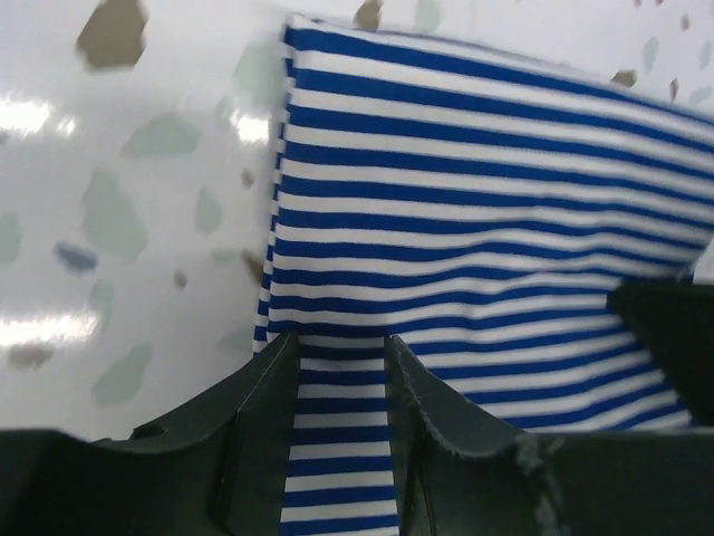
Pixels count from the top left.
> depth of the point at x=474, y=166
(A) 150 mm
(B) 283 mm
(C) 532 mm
(A)
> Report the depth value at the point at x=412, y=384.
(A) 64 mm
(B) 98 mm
(B)
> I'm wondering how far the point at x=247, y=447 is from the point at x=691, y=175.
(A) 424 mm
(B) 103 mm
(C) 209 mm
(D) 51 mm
(C)
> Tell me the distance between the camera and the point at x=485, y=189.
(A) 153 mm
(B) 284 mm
(A)
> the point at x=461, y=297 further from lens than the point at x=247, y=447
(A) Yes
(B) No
(A)
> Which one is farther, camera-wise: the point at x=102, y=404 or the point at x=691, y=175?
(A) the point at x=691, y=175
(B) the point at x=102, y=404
(A)
